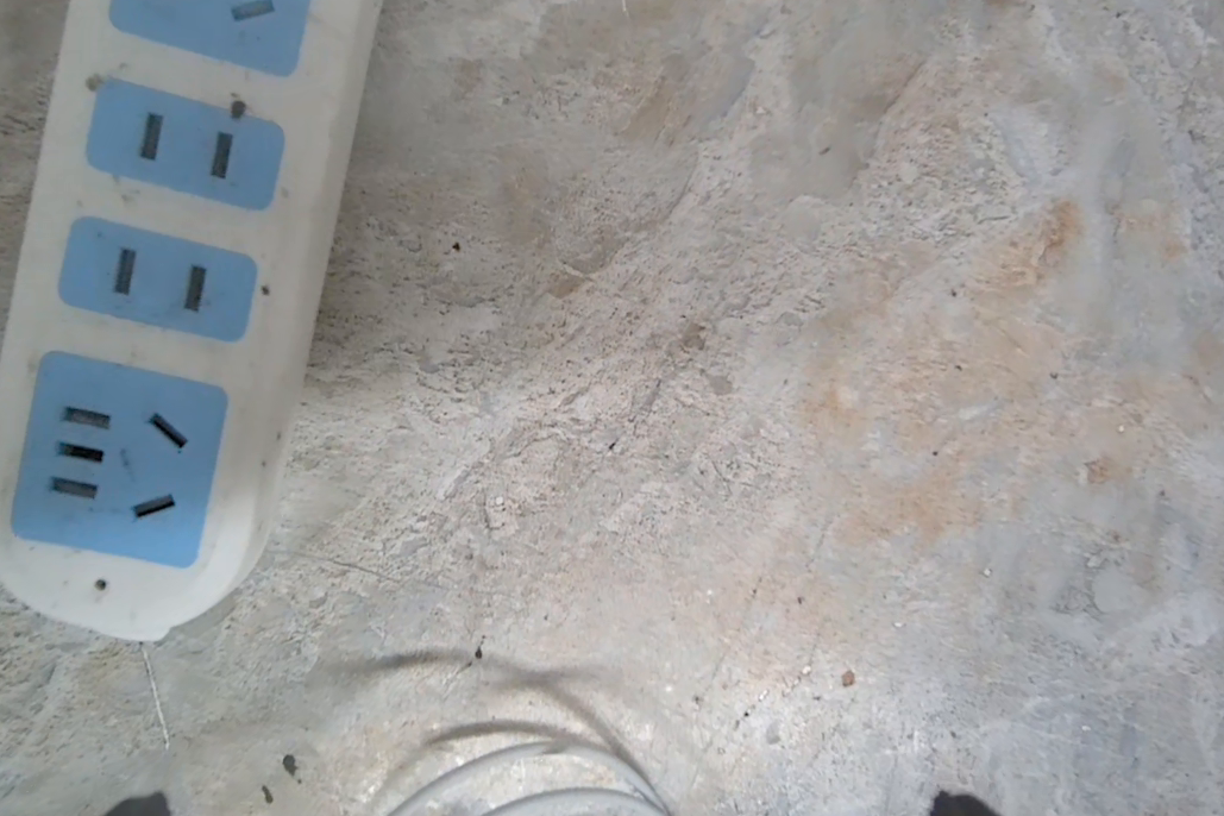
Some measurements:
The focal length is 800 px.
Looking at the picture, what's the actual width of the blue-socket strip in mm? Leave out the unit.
16
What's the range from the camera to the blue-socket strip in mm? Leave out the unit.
151
